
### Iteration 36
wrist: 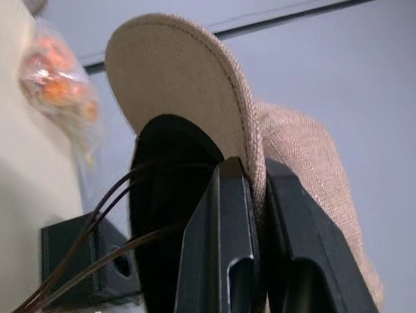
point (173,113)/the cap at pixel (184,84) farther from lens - point (173,113)
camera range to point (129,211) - 0.211 m

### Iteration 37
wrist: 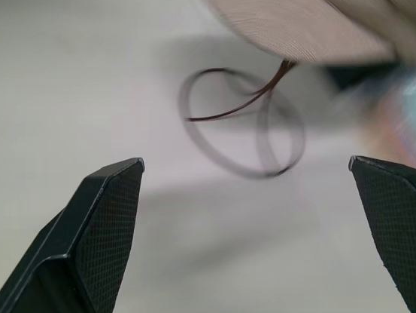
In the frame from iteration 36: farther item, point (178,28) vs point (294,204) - point (178,28)
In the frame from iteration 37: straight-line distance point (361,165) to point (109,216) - 0.083 m
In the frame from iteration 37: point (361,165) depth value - 0.102 m
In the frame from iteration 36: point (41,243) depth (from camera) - 0.352 m
